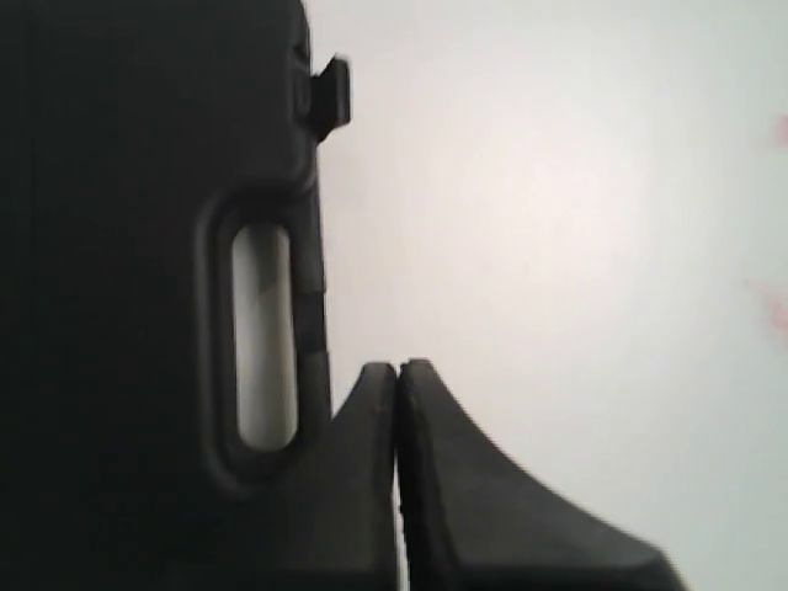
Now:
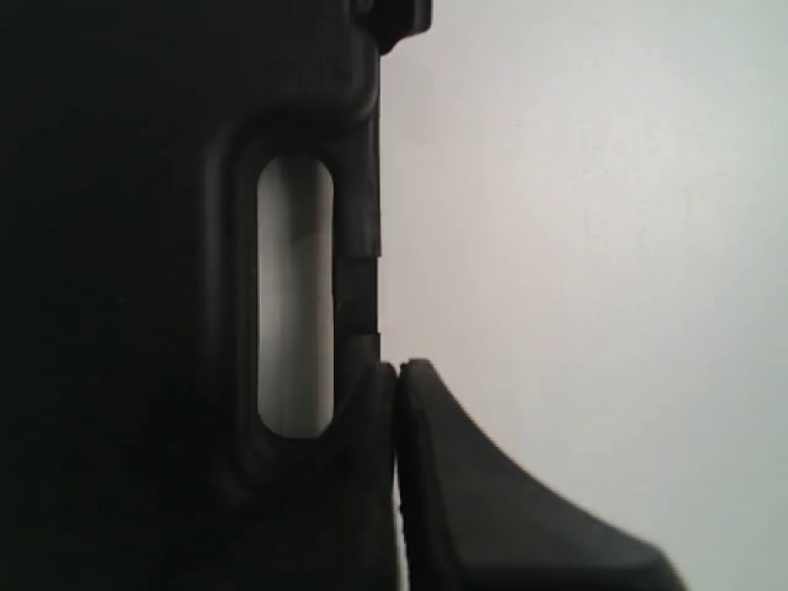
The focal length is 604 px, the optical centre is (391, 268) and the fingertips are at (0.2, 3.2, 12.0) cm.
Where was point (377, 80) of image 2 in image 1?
[315, 162]
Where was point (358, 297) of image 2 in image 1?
[313, 324]
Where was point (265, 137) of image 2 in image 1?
[237, 209]
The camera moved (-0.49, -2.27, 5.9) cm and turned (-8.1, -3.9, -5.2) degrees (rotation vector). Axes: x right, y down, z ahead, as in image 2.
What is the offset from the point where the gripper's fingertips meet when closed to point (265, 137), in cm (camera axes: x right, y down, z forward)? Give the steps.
Match in image 1: (237, 209)
Lens distortion: small
Without the rotation = (237, 209) rotated by (8.1, 3.9, 5.2) degrees = (287, 110)
Disparity in y = 110 - 137 = -27 px
Pixels from centre = 110 - 268 = -158 px
Depth = (focal length * move down - pixels from centre * move ahead) / disparity = (604 * (-2.27) - (-158) * 5.9) / (-27) = (-1371.08 - (-932.2)) / (-27) = -438.88 / (-27) = 16.3 cm
Right of the camera = (x - centre x) * depth / focal length = (265 - 391) * 16.3 / 604 = -3.4 cm
Down from the camera = (y - centre y) * depth / focal length = (137 - 268) * 16.3 / 604 = -3.5 cm
From the fingertips = (right, down, depth) - fingertips = (-3.4, -3.5, 16.3) - (0.2, 3.2, 12.0) = (-3.6, -6.7, 4.3) cm
Between the fingers? no
